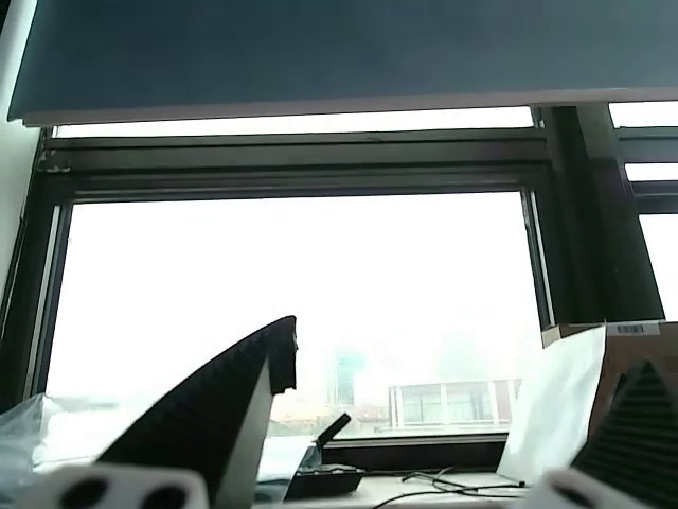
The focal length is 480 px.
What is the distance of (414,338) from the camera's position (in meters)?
0.686

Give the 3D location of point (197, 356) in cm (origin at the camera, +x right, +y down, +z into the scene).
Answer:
(-18.4, 15.6, 67.8)

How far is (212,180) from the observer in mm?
742

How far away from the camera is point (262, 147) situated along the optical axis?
2.491 feet

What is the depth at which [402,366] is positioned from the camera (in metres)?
0.675

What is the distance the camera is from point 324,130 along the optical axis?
0.761m

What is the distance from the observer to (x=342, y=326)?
27.26 inches

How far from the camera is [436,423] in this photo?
2.136 ft

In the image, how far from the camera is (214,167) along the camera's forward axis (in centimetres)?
75.4

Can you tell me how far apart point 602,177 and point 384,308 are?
35.1 cm

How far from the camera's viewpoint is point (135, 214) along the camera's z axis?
0.747 meters

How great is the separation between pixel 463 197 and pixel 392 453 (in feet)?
1.266

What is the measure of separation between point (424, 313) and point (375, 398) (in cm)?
13.8

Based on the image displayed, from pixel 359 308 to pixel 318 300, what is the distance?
61mm

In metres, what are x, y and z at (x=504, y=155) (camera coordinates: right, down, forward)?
(0.268, -0.137, 0.738)

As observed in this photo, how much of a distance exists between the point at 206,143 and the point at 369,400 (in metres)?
0.459

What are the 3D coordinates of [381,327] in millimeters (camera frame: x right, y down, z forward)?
(76, 117, 692)

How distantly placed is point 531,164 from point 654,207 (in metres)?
0.181
